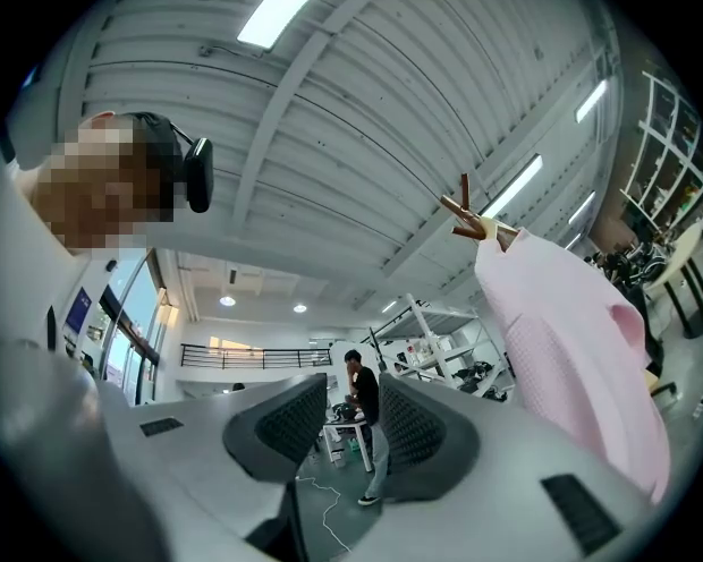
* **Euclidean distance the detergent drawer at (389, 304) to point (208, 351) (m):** not in the image
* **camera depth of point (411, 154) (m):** 1.30
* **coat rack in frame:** yes
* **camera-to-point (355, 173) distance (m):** 1.36
